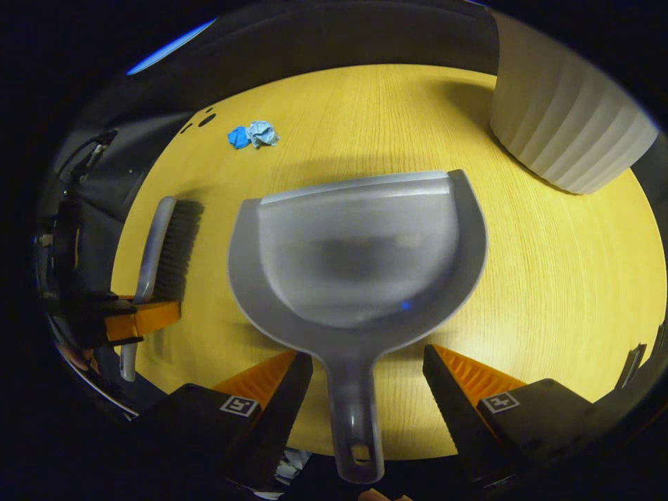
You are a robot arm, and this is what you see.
Q1. Could you estimate how far the spot at (x=552, y=252) is from the camera in inches? Answer in a sentence.
A1. The spot at (x=552, y=252) has a depth from the camera of 5.1 in.

Q2. Say the depth of the grey dustpan near (x=360, y=257). In inches, please. Answer in a sentence.
A2. In this image, the depth of the grey dustpan near (x=360, y=257) is roughly 6.8 in.

Q3. Can you measure the spot at (x=339, y=108) to the grey dustpan near (x=360, y=257) in inches? Answer in a sentence.
A3. The real-world distance between the spot at (x=339, y=108) and the grey dustpan near (x=360, y=257) is approximately 9.6 in.

Q4. Say the depth of the spot at (x=394, y=378). In inches, please. Answer in a sentence.
A4. The spot at (x=394, y=378) appears at a camera distance of 5.4 in.

Q5. what is distance of the spot at (x=396, y=110) to the camera
In inches, please. Answer in a sentence.
A5. Along the camera's viewing axis, the spot at (x=396, y=110) is 9.0 in out.

Q6. I'm trying to figure out if the spot at (x=238, y=325) or the spot at (x=224, y=242) is closer to the camera. Which? Answer in a sentence.
A6. Of the spot at (x=224, y=242) and the spot at (x=238, y=325), the one nearer the lens is the spot at (x=238, y=325).

Q7. Need depth of the spot at (x=339, y=108) from the camera. In inches, please. Answer in a sentence.
A7. In this image, the depth of the spot at (x=339, y=108) is roughly 9.9 in.

Q8. what depth is the spot at (x=221, y=385) at
In inches, please. Answer in a sentence.
A8. Looking through the camera, the spot at (x=221, y=385) is about 3.4 in away.

